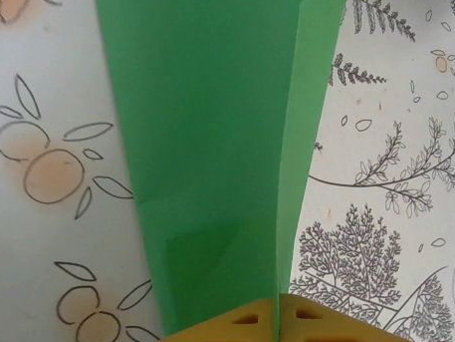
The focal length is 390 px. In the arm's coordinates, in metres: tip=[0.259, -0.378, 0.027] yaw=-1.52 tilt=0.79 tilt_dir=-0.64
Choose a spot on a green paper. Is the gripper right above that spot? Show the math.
Green paper: at (219, 21)
Going straight down, the gripper lands at: (241, 304)
Error right in the image ~ -0.009 m
Error up in the image ~ 0.079 m
Image right, in the arm's axes = (cos(yaw), sin(yaw)) = (cos(-1.52), sin(-1.52)) = (0.051, -0.999)
Image up, in the arm's axes = (-sin(yaw), cos(yaw)) = (0.999, 0.051)
Move = error right * image right + error up * image up = -0.009 * (0.051, -0.999) + 0.079 * (0.999, 0.051) = (0.078, 0.013) m
Goal = tip + move = (0.259, -0.378) + (0.078, 0.013) = (0.337, -0.365) m
Length of the move = sqrt(0.078**2 + 0.013**2) = 0.079 m
Lined up (within 0.02 m)? 0.079 >= 0.02, so no
